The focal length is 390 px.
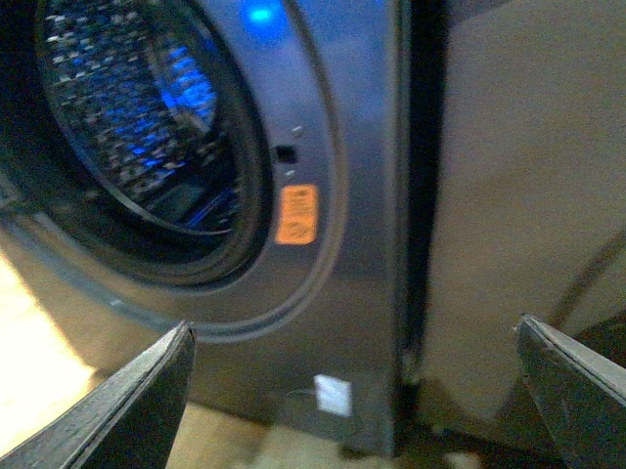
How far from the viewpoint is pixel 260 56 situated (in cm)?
27.3

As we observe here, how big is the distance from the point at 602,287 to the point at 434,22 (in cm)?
23.6

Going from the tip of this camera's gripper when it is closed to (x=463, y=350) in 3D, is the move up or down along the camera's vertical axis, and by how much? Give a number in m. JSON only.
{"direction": "down", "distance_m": 0.092}

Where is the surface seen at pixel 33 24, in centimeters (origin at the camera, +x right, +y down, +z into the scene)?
(-32.7, -25.1, 45.2)

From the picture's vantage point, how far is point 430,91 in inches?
10.69

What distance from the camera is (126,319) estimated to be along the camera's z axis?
1.899 feet

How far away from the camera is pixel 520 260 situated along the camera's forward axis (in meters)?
0.315

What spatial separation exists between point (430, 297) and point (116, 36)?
0.682 m

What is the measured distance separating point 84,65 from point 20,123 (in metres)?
0.181

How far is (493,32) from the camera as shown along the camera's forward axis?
23.6 cm

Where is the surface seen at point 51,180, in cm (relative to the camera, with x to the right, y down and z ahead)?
(-34.3, -7.7, 50.6)

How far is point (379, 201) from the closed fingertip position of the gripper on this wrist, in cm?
21.4

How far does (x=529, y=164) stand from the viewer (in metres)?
0.270

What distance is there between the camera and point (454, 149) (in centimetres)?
28.5

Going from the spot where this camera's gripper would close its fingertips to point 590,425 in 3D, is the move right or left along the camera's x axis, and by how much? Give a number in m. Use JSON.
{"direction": "right", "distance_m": 0.047}

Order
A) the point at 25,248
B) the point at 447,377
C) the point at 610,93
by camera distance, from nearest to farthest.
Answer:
the point at 610,93, the point at 447,377, the point at 25,248

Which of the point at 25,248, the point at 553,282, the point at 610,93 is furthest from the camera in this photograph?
the point at 25,248

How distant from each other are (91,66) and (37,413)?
62.5 cm

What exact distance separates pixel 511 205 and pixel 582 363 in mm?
239

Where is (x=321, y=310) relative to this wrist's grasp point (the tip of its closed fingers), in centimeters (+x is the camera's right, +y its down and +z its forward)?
(0.0, 5.0, 29.9)

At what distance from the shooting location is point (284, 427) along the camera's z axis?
2.001 feet

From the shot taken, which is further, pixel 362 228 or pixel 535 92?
pixel 362 228

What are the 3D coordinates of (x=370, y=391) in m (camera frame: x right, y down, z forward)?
(0.066, 0.177, 0.450)

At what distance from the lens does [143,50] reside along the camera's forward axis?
0.746m

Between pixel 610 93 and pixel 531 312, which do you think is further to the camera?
pixel 531 312

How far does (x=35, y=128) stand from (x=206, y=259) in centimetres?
28.7

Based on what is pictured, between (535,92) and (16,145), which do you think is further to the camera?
(16,145)
